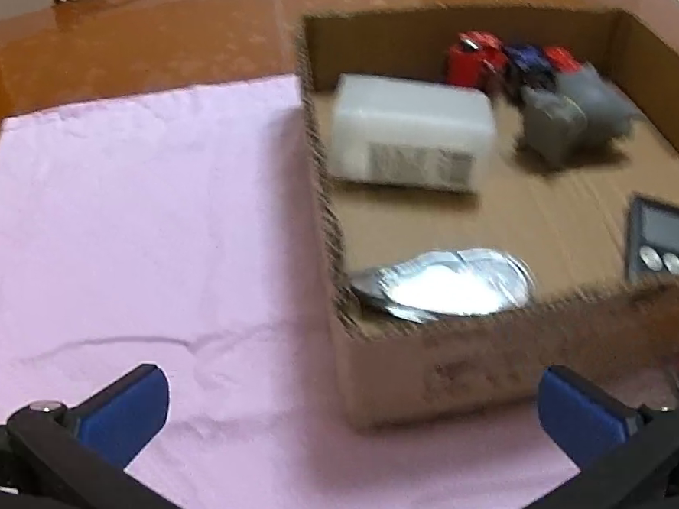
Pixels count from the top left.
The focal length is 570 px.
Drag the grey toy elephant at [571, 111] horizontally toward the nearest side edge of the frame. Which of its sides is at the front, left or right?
Right.

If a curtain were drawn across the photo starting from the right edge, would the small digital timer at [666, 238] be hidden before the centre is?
Yes.

